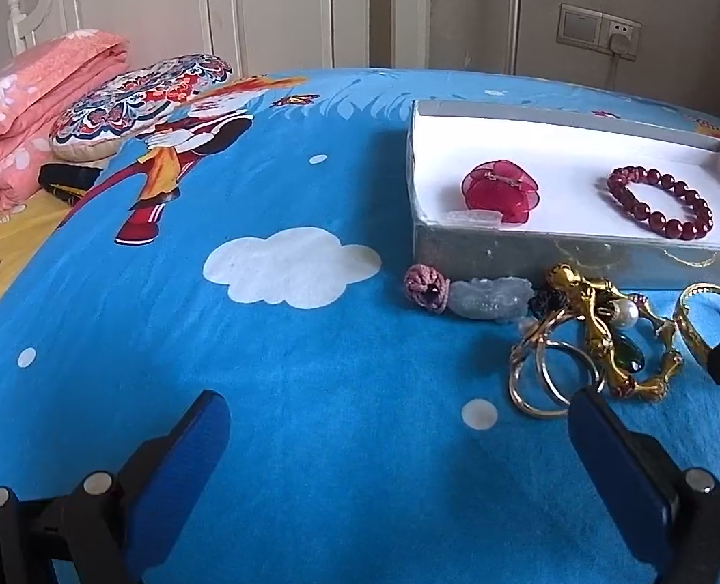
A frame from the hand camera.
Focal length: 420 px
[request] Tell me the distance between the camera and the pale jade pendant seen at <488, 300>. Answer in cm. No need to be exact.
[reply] 16 cm.
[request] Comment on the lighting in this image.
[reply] The scene is lit by soft, fairly even light, bright enough to see the objects clearly.
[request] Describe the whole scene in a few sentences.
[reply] A bed is covered with a bright blue sheet printed with white clouds and a cartoon figure, with folded pink bedding and a patterned pillow at the left. On the right, an open silver box with a white interior holds a sheer dark pink ornament and a dark red beaded bracelet, and gold-coloured jewellery and a pale carved piece lie in front of it. Two blue-padded black gripper fingers reach in from the bottom of the frame.
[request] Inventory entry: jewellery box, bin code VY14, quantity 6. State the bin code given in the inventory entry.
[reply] The bin code is VY14.
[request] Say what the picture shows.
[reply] The picture shows a gripper over a blue, cloud-printed bed sheet with jewellery lying in and around an open silver box.
